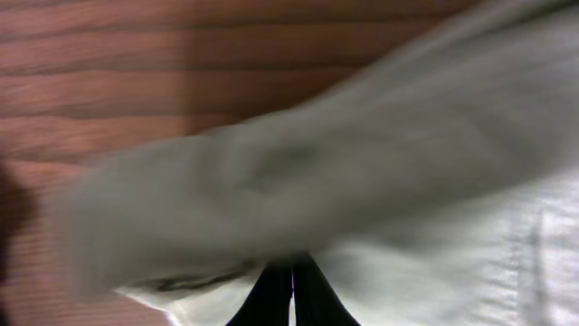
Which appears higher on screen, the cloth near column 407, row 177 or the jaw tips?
the cloth near column 407, row 177
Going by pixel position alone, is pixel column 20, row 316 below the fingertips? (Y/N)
Y
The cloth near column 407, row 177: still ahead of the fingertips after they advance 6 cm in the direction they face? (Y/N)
N
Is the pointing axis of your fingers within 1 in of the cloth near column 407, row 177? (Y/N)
N
